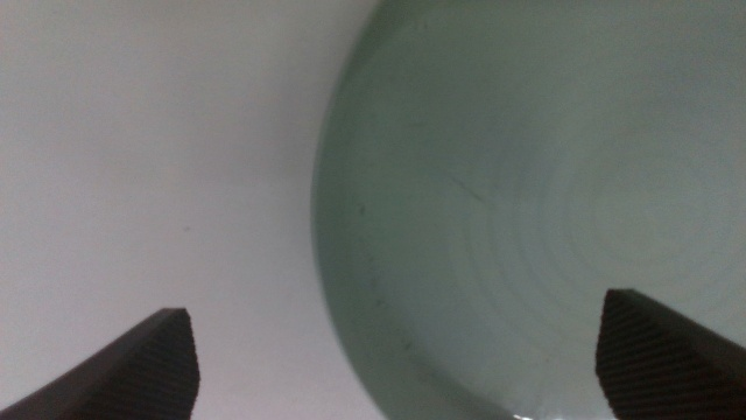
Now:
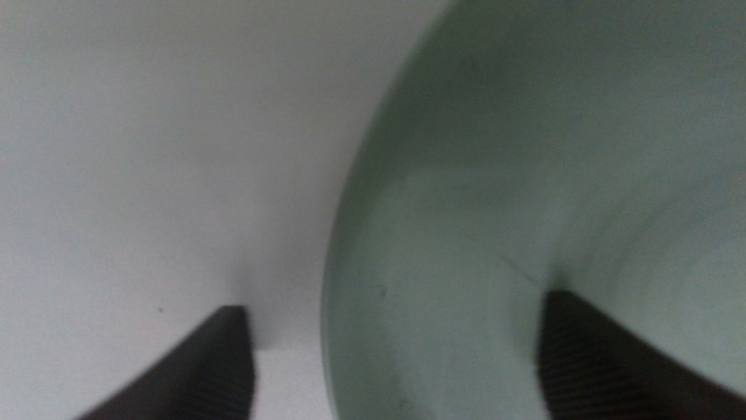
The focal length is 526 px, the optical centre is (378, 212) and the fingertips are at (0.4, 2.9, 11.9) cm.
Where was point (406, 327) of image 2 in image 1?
[382, 239]
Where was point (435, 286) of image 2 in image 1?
[404, 204]
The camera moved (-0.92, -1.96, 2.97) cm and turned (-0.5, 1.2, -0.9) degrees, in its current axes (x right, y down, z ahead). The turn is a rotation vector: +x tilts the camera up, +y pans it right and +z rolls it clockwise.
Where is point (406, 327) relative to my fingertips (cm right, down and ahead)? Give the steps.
Same point in image 1: (382, 239)
Lens distortion: small
Without the rotation = (382, 239) rotated by (0.5, -1.2, 0.9) degrees = (371, 234)
Disparity in y = 234 - 327 = -93 px
Pixels from centre = 234 - 212 = 22 px
Depth = (focal length * move down - pixels from centre * move ahead) / disparity = (526 * (-1.96) - 22 * 2.97) / (-93) = (-1030.96 - 65.34) / (-93) = -1096.3 / (-93) = 11.8 cm
Right of the camera = (x - centre x) * depth / focal length = (406 - 378) * 11.8 / 526 = 0.6 cm
Down from the camera = (y - centre y) * depth / focal length = (327 - 212) * 11.8 / 526 = 2.6 cm
Offset = (right, down, depth) - fingertips = (0.6, 2.6, 11.8) - (0.4, 2.9, 11.9) = (0.2, -0.3, -0.1) cm
Would the fingertips close on that exact spot? yes
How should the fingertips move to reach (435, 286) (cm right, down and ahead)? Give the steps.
Same point in image 1: (404, 204)
Lens distortion: small
Without the rotation = (404, 204) rotated by (0.5, -1.2, 0.9) degrees = (393, 200)
Disparity in y = 200 - 286 = -86 px
Pixels from centre = 200 - 212 = -12 px
Depth = (focal length * move down - pixels from centre * move ahead) / disparity = (526 * (-1.96) - (-12) * 2.97) / (-86) = (-1030.96 - (-35.64)) / (-86) = -995.32 / (-86) = 11.6 cm
Right of the camera = (x - centre x) * depth / focal length = (435 - 378) * 11.6 / 526 = 1.3 cm
Down from the camera = (y - centre y) * depth / focal length = (286 - 212) * 11.6 / 526 = 1.6 cm
Offset = (right, down, depth) - fingertips = (1.3, 1.6, 11.6) - (0.4, 2.9, 11.9) = (0.9, -1.3, -0.3) cm
Would the fingertips close on that exact spot? maybe
